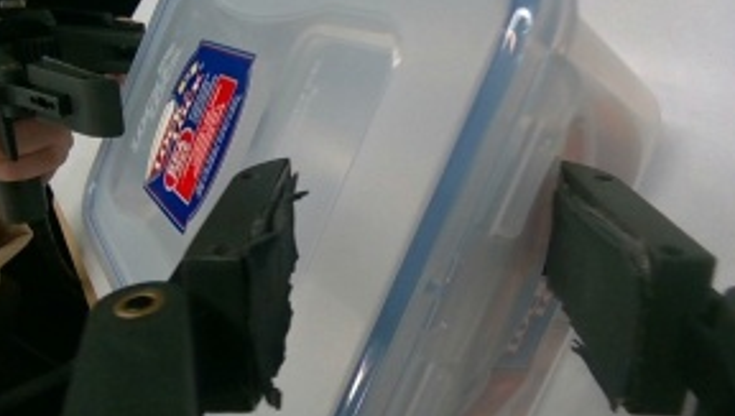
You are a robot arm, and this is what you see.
- depth of the surface at (19,154): 0.274 m
- camera-to-surface at (634,103) distance: 0.133 m
- the surface at (197,330) depth from viewpoint: 0.072 m
- shallower of the surface at (588,11) and the surface at (256,266): the surface at (256,266)
